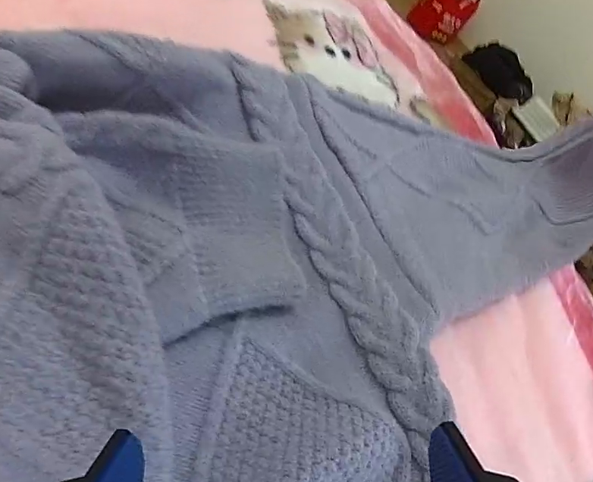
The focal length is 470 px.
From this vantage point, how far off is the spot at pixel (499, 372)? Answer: 292 millimeters
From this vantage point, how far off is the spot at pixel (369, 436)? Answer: 201 millimeters
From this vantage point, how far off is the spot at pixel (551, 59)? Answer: 1752 millimeters
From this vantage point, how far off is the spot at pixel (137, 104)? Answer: 238 millimeters
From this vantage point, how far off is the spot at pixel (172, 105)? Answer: 253 millimeters
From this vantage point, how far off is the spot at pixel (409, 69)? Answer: 491 millimeters
